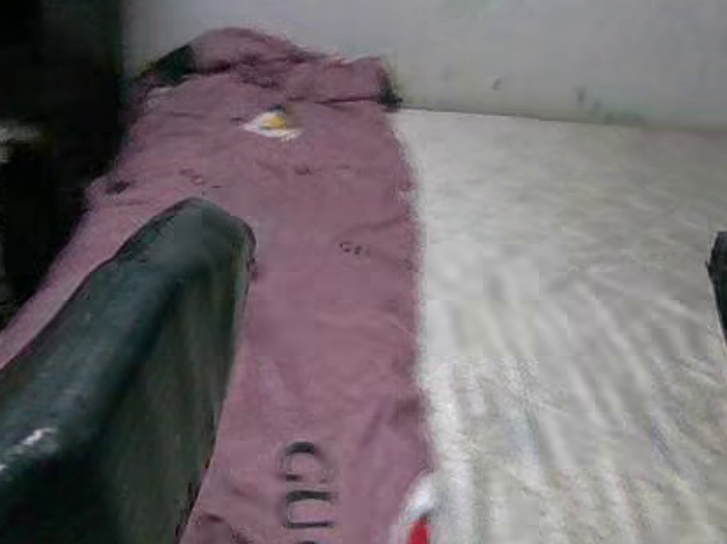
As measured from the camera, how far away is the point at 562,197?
1.166m

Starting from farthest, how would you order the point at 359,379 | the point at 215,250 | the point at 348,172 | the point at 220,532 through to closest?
the point at 348,172 > the point at 359,379 > the point at 220,532 > the point at 215,250

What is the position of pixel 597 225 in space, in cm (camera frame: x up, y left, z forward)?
(7.1, -36.4, 108.8)

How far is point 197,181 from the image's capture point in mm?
1039

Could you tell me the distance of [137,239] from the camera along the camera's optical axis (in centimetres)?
8.4

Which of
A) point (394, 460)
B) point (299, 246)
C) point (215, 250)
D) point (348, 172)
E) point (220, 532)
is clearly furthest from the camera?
point (348, 172)

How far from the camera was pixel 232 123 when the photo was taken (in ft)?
3.969

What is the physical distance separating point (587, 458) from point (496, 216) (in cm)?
49.7

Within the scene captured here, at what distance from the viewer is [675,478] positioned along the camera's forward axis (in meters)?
0.643

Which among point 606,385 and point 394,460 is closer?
point 394,460

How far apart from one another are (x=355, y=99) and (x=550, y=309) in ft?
2.191

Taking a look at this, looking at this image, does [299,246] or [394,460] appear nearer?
[394,460]

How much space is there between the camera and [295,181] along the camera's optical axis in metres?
1.068

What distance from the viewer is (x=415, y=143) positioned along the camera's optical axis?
1.327 meters

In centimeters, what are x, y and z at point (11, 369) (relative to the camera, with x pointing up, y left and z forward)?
(-0.9, 3.1, 6.8)

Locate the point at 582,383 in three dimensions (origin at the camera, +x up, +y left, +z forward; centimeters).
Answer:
(-11.7, -23.0, 75.1)

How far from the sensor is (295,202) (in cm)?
101.7

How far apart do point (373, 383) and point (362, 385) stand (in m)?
0.010

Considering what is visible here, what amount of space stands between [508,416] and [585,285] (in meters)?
0.295

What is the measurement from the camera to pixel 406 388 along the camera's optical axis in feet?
2.266

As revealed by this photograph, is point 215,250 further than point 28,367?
Yes

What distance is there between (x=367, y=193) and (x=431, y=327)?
30.2 cm

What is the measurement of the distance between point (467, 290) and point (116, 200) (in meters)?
0.486
